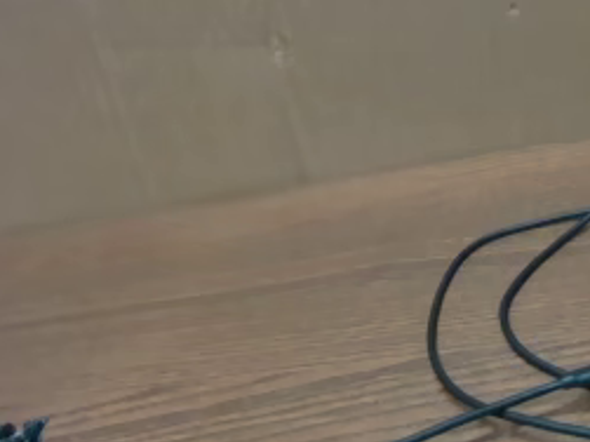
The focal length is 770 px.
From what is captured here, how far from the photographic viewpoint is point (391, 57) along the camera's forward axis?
602mm

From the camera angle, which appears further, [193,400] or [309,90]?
[309,90]

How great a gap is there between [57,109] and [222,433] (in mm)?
388

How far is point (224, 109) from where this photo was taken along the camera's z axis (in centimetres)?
65.6

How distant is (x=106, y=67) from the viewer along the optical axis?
662mm

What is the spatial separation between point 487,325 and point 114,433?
0.210m

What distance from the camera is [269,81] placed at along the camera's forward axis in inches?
25.02

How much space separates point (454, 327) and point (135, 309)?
0.776ft

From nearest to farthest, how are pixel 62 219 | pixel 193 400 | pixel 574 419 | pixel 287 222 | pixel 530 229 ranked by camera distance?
pixel 574 419 → pixel 193 400 → pixel 530 229 → pixel 287 222 → pixel 62 219

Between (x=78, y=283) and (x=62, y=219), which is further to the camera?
(x=62, y=219)

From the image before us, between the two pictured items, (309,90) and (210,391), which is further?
(309,90)

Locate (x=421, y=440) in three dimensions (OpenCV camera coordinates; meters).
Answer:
(0.060, 0.102, 0.352)

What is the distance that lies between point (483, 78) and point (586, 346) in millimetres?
281

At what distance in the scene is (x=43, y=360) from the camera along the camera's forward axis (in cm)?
52.4

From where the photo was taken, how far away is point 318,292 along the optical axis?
0.501 meters

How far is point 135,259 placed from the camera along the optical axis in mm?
626

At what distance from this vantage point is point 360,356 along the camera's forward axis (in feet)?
1.404

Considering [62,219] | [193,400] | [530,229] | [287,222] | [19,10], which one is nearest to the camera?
[193,400]

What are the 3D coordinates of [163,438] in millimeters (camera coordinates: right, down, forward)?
(-66, 113, 417)

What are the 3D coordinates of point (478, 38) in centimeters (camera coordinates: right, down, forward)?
(14.4, -14.3, 57.8)

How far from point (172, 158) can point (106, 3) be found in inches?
5.47

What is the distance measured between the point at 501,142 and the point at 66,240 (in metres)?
0.384

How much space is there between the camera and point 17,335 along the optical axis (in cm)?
56.8
